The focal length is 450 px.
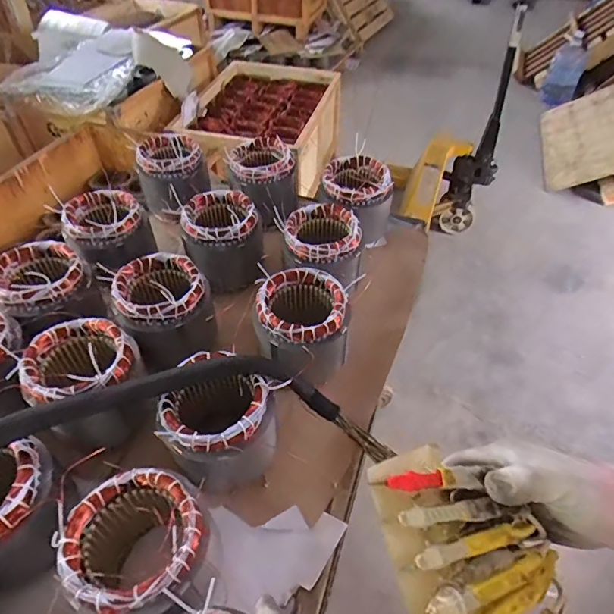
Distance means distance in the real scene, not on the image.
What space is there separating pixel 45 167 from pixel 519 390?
2.195 meters

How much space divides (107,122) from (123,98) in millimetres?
224

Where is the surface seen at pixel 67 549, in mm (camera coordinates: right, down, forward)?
(-247, 251, 469)

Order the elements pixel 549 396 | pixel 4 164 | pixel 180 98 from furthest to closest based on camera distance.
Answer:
pixel 180 98 → pixel 4 164 → pixel 549 396

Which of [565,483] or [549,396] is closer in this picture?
[565,483]

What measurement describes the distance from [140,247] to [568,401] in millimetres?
1801

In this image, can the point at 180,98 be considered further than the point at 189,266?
Yes

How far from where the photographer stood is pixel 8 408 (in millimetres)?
687

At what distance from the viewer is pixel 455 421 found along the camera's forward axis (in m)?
1.799

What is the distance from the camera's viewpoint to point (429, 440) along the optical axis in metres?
1.765

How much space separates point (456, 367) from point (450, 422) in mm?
279

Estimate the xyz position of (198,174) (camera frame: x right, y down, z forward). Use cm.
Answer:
(-25.5, -31.0, 106.6)

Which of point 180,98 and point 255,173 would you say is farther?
point 180,98

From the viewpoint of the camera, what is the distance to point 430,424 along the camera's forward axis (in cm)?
177.7

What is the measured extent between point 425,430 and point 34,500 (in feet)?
4.790

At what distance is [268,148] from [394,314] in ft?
1.669

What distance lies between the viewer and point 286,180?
3.404 ft

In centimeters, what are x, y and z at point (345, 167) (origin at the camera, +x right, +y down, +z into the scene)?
(8.8, -32.3, 105.0)

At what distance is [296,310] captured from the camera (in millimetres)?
802

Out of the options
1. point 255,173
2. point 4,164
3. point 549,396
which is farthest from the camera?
point 4,164

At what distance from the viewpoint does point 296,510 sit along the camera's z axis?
2.083 feet

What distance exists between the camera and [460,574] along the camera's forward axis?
12.51 inches

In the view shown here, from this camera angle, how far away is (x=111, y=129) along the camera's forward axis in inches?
82.60
